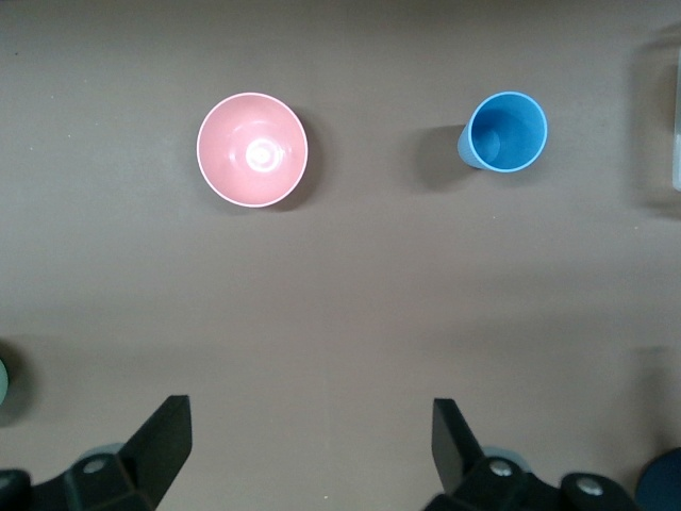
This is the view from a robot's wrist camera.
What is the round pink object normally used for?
It is normally used for holding food.

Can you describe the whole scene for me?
A bowl and a cup sit apart from each other on a plain greyish surface. Two black gripper fingers reach in from the bottom, and a few other objects are only partly visible at the edges.

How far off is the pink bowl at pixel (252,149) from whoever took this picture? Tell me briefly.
53.7 cm, roughly.

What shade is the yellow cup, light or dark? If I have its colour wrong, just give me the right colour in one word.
Blue

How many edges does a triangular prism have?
Nine edges

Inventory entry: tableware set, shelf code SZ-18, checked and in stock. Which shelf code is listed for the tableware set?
Shelf code SZ-18

